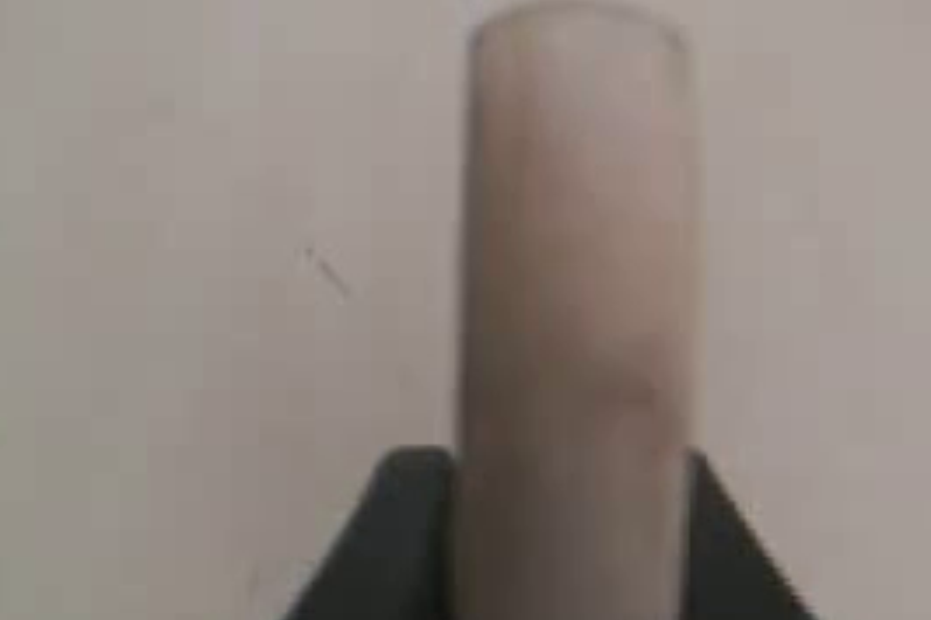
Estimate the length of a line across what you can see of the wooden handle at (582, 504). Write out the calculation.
True size: about 1.1 cm
Endpoints: (457, 500), (684, 508)
Size in pixels = sqrt((684 - 457)^2 + (508 - 500)^2) = 227 px
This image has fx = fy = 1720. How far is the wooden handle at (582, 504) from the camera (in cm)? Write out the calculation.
Distance = focal length * true size / size in pixels = 1720 * 1.1 / 227 = 8.3 cm
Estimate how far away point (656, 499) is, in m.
0.083
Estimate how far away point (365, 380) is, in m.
0.429
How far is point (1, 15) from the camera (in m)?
0.553
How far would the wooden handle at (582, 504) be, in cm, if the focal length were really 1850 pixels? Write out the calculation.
Distance = focal length * true size / size in pixels = 1850 * 1.1 / 227 = 9.0 cm
